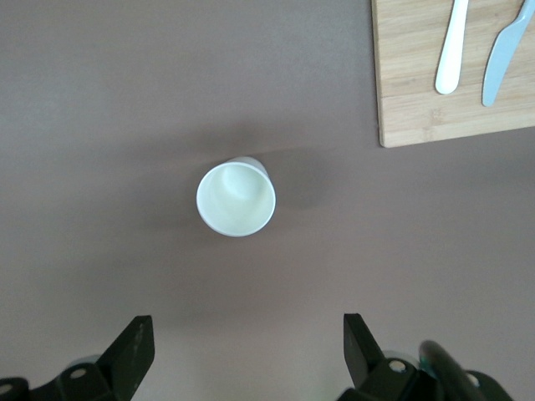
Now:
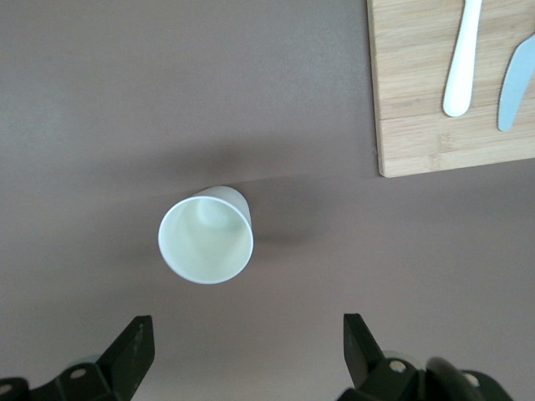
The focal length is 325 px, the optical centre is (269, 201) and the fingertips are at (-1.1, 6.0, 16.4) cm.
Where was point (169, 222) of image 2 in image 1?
[205, 185]
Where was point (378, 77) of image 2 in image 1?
[380, 59]
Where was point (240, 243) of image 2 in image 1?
[262, 204]
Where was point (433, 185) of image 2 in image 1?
[426, 154]
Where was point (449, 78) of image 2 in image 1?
[441, 61]
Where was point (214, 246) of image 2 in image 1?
[238, 207]
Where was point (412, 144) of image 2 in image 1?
[408, 118]
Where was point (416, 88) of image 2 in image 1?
[412, 70]
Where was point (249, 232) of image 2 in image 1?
[272, 193]
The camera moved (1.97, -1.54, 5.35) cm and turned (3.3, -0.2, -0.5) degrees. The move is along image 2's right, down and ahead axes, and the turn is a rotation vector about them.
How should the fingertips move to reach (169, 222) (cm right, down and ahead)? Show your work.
Same point in image 1: (205, 185)
Lens distortion: small
Without the rotation = (205, 185) rotated by (-3.3, 0.2, 0.5) degrees = (206, 203)
Disparity in x = 206 - 169 = 37 px
Pixels from centre = 206 - 269 = -63 px
Depth = (focal length × move right - pixels from centre × move ahead) / disparity = (325 × 1.97 - (-63) × 5.35) / 37 = (640.25 - (-337.05)) / 37 = 977.3 / 37 = 26.4 cm
Right of the camera = (x - centre x) × depth / focal length = (169 - 269) × 26.4 / 325 = -8.1 cm
Down from the camera = (y - centre y) × depth / focal length = (222 - 201) × 26.4 / 325 = 1.7 cm
Offset = (right, down, depth) - fingertips = (-8.1, 1.7, 26.4) - (-1.1, 6.0, 16.4) = (-7.0, -4.3, 10.0) cm
Would the fingertips close on that exact spot? no
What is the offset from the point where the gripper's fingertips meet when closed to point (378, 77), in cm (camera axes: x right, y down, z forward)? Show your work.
Same point in image 1: (380, 59)
Lens distortion: small
Without the rotation = (380, 59) rotated by (-3.3, 0.2, 0.5) degrees = (380, 82)
Disparity in y = 82 - 77 = 5 px, too small to triangulate
Estimated depth ≈ 28.6 cm
Right of the camera ≈ 9.7 cm
Down from the camera ≈ -11.1 cm
Offset = (right, down, depth) - fingertips = (9.7, -11.1, 28.6) - (-1.1, 6.0, 16.4) = (10.8, -17.1, 12.2) cm
Would the fingertips close on that exact spot? no
